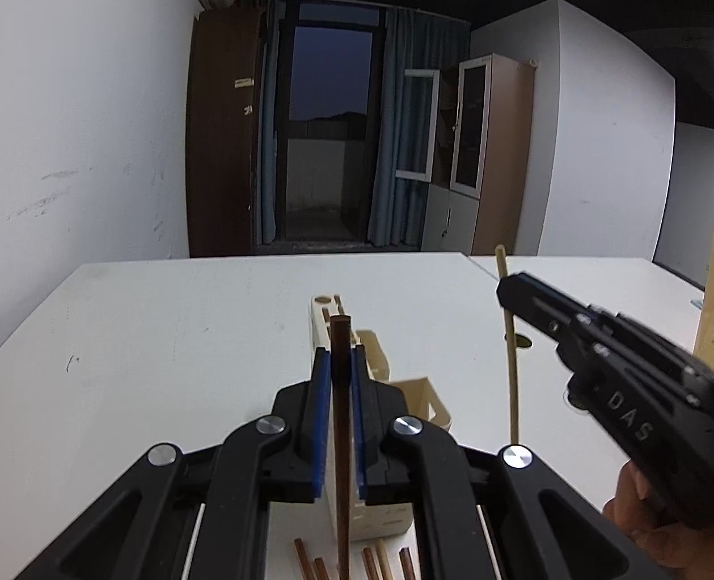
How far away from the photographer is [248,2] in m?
2.305

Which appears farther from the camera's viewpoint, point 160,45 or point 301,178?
point 301,178

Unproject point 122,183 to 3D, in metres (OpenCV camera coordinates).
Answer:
(-0.949, -0.422, 1.134)

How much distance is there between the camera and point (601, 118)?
1.900 metres

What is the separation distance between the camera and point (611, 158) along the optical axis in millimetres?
2044

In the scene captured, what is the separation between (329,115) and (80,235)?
2.797m

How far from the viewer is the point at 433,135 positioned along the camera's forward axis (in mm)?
2818

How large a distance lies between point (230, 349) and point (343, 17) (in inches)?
137.43

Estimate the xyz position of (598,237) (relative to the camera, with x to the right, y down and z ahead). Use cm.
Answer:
(195.8, -40.3, 231.1)

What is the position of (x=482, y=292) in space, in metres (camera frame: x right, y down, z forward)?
(0.314, 0.007, 0.838)

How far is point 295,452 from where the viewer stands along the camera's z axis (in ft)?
0.254

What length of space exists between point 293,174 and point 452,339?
3.048 meters

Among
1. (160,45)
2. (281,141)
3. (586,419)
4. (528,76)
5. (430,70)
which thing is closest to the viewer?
(586,419)

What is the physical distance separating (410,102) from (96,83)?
2.769 metres

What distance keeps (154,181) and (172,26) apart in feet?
3.005

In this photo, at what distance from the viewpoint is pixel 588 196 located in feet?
7.057

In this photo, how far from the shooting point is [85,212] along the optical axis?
870 mm

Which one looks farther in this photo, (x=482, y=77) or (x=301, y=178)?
(x=301, y=178)

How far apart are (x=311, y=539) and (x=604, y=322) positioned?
313 mm

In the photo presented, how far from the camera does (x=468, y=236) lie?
8.104 feet

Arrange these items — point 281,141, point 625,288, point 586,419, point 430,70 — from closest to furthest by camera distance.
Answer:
point 586,419
point 625,288
point 430,70
point 281,141

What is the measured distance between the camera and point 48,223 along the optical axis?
661 millimetres
